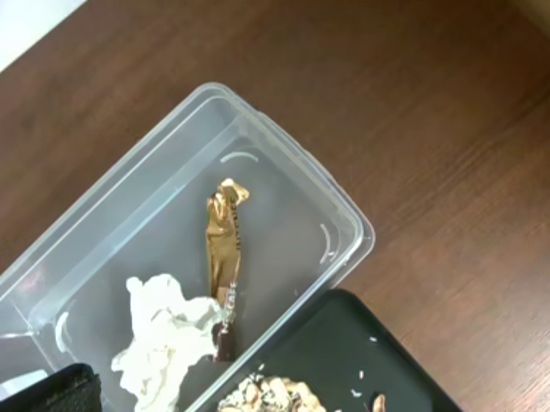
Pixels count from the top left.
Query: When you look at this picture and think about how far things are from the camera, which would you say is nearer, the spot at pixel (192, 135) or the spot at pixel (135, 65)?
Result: The spot at pixel (192, 135).
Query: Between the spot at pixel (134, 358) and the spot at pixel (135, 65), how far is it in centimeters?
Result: 31.2 centimeters
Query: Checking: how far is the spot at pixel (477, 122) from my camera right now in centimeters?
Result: I'd say 46.9 centimeters.
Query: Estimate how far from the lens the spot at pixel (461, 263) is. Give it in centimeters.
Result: Looks like 44.8 centimeters.
